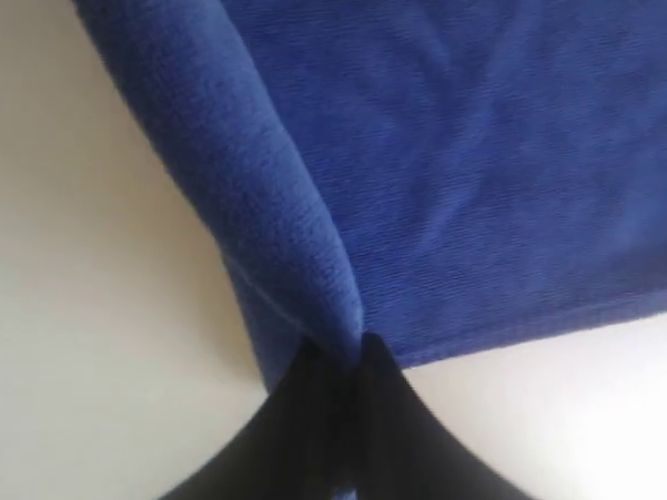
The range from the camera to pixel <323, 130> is 6.3 inches.
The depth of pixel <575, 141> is 7.2 inches.
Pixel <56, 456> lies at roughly 6.5 inches from the camera.
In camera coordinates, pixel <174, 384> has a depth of 6.7 inches.
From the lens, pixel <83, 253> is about 6.2 inches away.
